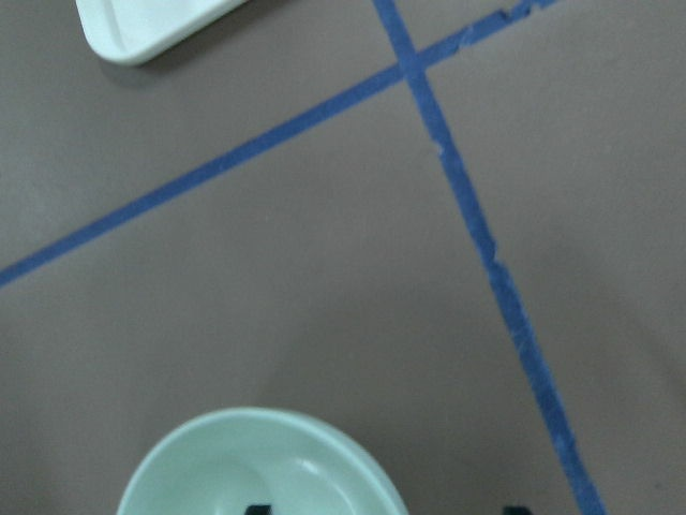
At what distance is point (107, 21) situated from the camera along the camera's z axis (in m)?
0.30

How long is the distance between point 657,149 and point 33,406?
14.30 inches

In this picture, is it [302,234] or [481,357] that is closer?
[481,357]

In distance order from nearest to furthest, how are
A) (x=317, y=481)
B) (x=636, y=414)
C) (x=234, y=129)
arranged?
(x=636, y=414) → (x=317, y=481) → (x=234, y=129)

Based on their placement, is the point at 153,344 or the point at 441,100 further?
the point at 153,344

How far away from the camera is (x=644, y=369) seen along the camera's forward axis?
0.21 m

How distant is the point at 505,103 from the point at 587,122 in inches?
1.46

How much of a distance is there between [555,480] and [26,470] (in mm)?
299

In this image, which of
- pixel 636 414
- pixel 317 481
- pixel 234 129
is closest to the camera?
pixel 636 414

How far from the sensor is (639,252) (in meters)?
0.21

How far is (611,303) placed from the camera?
212 millimetres

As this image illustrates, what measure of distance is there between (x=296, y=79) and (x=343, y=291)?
0.12 metres

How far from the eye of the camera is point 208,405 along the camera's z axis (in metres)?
0.27

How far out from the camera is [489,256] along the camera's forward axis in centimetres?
22.9

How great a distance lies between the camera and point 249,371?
10.27 inches

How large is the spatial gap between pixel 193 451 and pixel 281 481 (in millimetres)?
47

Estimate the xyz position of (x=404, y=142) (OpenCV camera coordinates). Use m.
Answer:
(0.030, -0.056, 0.246)

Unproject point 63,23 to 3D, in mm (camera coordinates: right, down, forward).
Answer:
(-182, -151, 320)

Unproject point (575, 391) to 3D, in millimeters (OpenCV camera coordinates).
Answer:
(99, 58, 213)

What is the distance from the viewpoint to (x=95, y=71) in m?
0.31

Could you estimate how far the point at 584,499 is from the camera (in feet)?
0.69

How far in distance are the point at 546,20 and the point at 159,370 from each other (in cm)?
26.7

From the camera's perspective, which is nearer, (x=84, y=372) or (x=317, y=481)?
(x=317, y=481)
